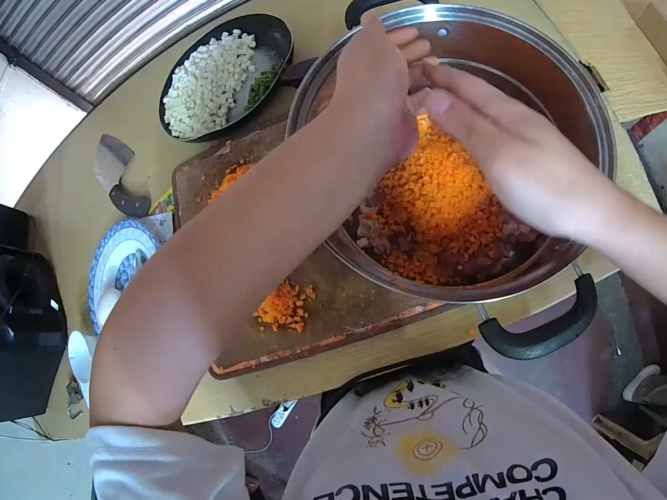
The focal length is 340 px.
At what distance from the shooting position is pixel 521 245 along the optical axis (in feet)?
1.077

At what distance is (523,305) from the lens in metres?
0.323

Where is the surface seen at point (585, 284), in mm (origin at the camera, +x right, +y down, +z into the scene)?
(173, 25, 184)

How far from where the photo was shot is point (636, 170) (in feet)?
0.997

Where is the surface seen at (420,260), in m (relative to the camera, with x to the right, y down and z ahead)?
(0.089, 0.010, 0.338)

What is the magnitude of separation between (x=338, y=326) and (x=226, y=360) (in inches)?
6.09

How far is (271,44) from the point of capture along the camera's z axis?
466 mm

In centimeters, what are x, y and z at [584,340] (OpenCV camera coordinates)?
(107.7, 41.3, 112.6)

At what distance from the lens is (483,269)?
0.315 metres

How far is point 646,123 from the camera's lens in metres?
1.018

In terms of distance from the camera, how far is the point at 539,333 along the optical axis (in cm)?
18.6

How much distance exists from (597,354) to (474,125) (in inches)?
59.47

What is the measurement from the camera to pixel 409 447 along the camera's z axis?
22.4 centimetres

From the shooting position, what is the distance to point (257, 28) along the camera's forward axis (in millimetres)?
473

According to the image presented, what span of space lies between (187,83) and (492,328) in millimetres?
505
